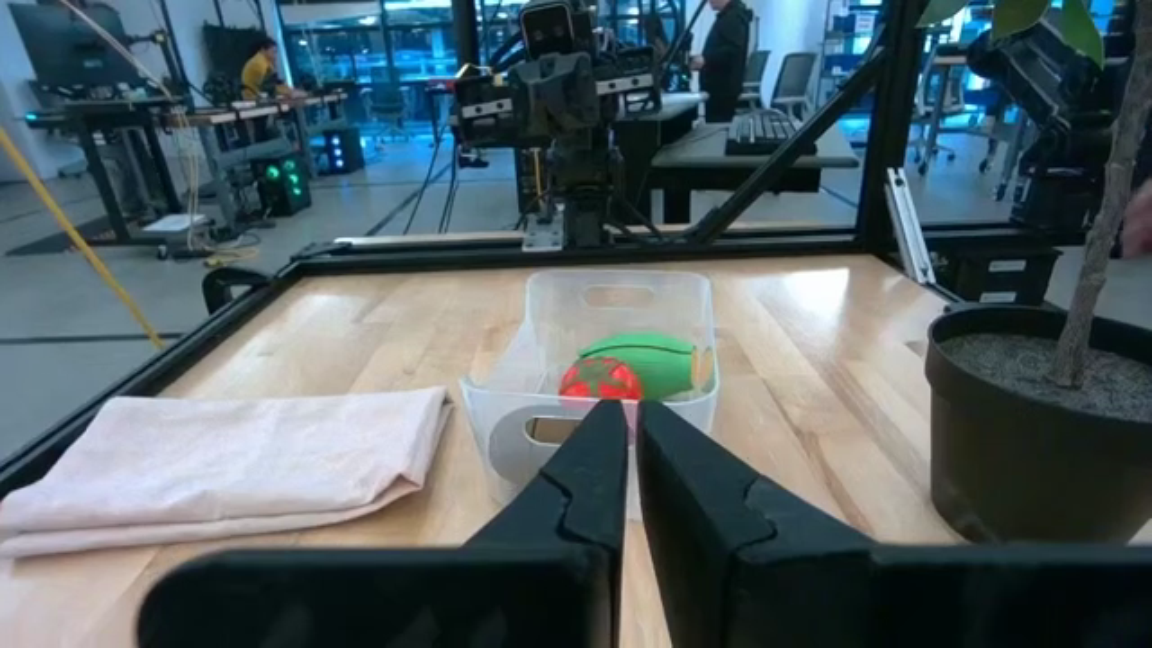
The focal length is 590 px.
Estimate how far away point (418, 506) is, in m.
0.338
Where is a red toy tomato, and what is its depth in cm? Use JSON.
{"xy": [598, 378], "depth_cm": 37.2}
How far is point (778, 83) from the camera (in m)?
3.897
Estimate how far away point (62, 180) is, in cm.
440.2
